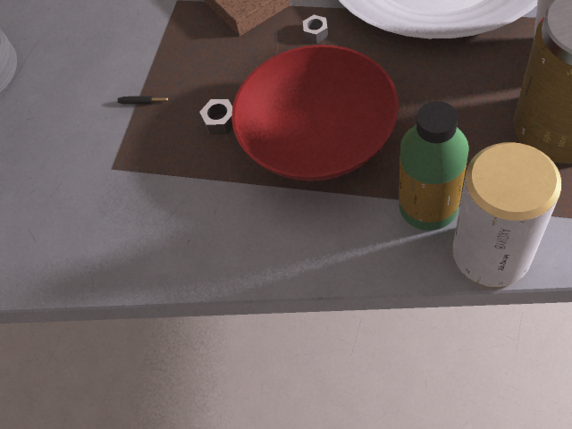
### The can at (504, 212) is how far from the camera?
Around 0.470 metres

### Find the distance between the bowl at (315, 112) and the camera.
Around 0.684 metres

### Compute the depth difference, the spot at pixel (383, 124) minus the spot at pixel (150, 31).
Around -0.136 metres

